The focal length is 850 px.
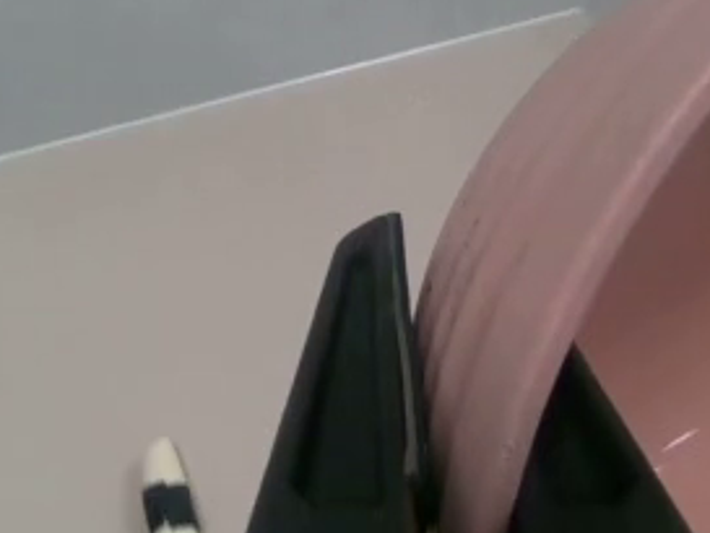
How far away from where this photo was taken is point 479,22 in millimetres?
835

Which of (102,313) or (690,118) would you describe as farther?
(102,313)

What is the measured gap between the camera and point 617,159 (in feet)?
0.235

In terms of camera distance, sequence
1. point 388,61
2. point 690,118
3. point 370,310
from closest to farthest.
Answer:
point 690,118, point 370,310, point 388,61

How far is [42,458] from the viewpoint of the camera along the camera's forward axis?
0.439m

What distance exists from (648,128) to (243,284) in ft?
1.634

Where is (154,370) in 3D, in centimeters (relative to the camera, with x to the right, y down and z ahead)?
(-11.7, 6.1, 49.3)

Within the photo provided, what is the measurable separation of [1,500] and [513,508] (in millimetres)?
402

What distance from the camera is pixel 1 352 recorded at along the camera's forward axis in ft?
1.646

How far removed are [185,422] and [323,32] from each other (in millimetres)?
410

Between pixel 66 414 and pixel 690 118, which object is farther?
pixel 66 414

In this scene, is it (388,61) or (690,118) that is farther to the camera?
(388,61)

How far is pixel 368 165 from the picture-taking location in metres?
0.668

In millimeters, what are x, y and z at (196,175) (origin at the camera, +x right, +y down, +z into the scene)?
(-123, -70, 659)

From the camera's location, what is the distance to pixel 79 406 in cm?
46.7

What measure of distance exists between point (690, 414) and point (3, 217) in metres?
0.558

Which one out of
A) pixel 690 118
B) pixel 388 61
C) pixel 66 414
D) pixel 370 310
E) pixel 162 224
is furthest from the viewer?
pixel 388 61

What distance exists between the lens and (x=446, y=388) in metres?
0.084

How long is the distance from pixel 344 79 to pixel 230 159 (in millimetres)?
162

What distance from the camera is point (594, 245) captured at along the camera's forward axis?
0.069 meters

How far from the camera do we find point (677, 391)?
152 millimetres

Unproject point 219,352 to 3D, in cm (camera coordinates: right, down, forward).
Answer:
(-8.1, 5.1, 50.7)
